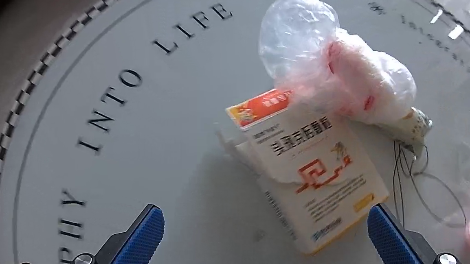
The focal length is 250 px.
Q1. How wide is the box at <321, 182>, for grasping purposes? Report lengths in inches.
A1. around 2.6 inches

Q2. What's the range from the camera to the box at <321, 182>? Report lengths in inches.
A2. around 5.5 inches

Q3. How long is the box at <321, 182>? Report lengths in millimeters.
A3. around 97 millimeters

